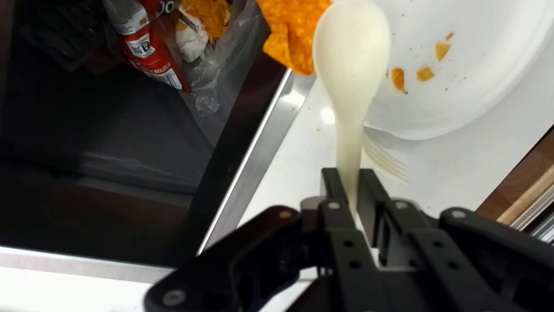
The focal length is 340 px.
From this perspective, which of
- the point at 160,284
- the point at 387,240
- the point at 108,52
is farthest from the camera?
the point at 108,52

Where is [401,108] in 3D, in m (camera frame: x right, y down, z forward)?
(0.080, -0.031, 0.219)

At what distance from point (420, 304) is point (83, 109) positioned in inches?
18.14

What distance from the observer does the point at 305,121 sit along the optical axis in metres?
0.215

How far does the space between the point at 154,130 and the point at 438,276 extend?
435mm

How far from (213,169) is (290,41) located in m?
0.139

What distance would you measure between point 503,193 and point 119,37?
0.471 m

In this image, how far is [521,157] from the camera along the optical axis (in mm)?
277

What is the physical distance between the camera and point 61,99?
43.2 centimetres

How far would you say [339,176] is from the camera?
158 mm

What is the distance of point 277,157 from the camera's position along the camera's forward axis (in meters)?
0.225

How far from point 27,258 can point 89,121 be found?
24.4cm

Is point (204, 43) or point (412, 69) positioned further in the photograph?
point (204, 43)

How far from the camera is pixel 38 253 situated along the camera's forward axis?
0.738 feet

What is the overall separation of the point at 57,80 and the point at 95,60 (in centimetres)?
5.9

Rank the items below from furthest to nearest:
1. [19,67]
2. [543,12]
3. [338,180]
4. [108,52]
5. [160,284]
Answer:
[108,52], [19,67], [543,12], [338,180], [160,284]

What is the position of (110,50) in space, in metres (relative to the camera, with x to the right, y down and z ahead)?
(-0.235, -0.149, 0.488)

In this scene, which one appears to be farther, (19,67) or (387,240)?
(19,67)

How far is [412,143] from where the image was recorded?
0.803ft

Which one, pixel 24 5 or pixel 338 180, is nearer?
pixel 338 180

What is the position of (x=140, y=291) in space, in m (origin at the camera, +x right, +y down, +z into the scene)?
(-0.104, 0.103, 0.263)

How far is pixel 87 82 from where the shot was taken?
0.467 m

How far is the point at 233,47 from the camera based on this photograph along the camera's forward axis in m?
0.432
